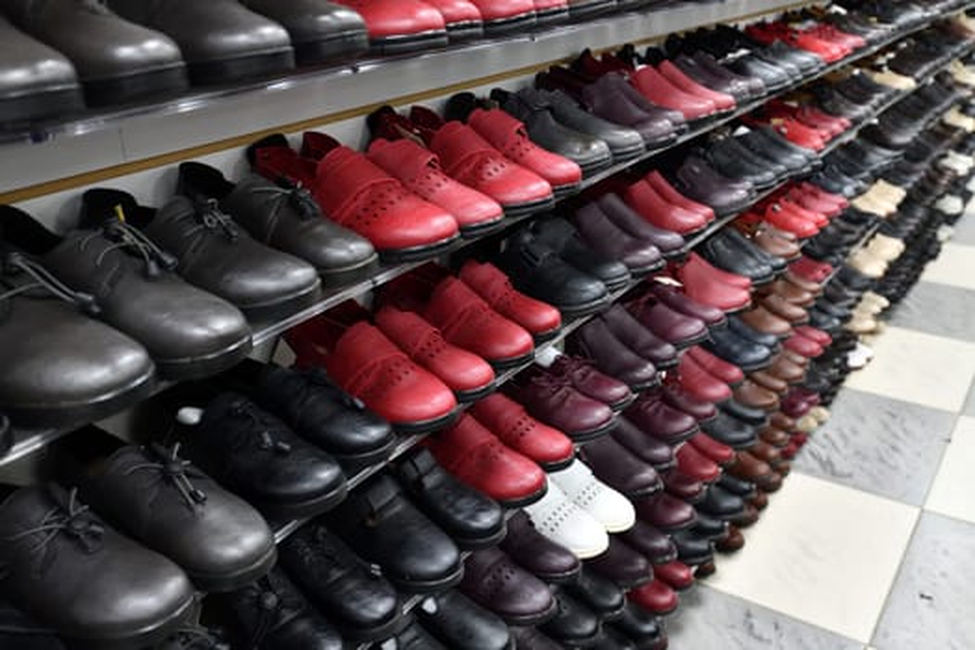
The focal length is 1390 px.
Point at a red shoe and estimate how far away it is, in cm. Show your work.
Position in the image: (374, 372)
Edge pixels: (298, 325), (452, 418)
Size in the image = sqrt((452 - 298)^2 + (418 - 325)^2) = 180 px
Real size ≈ 20.3 cm
Distance from the camera = focal length * real size / size in the image = 1390 * 20.3 / 180 = 156.8 cm
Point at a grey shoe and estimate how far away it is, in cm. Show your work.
Position in the image: (210, 249)
Edge pixels: (86, 192), (311, 296)
Size in the image = sqrt((311 - 86)^2 + (296 - 192)^2) = 248 px
Real size ≈ 23.8 cm
Distance from the camera = focal length * real size / size in the image = 1390 * 23.8 / 248 = 133.4 cm
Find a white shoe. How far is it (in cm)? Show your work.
Position in the image: (595, 498)
Edge pixels: (559, 470), (632, 526)
Size in the image = sqrt((632 - 559)^2 + (526 - 470)^2) = 92 px
Real size ≈ 12.9 cm
Distance from the camera = focal length * real size / size in the image = 1390 * 12.9 / 92 = 194.9 cm
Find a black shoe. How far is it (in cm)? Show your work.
Position in the image: (171, 509)
Edge pixels: (65, 441), (268, 571)
Size in the image = sqrt((268 - 65)^2 + (571 - 441)^2) = 241 px
Real size ≈ 22.3 cm
Distance from the camera = focal length * real size / size in the image = 1390 * 22.3 / 241 = 128.6 cm
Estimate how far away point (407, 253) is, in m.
1.473
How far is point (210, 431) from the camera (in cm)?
142.0
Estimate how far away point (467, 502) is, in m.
1.645
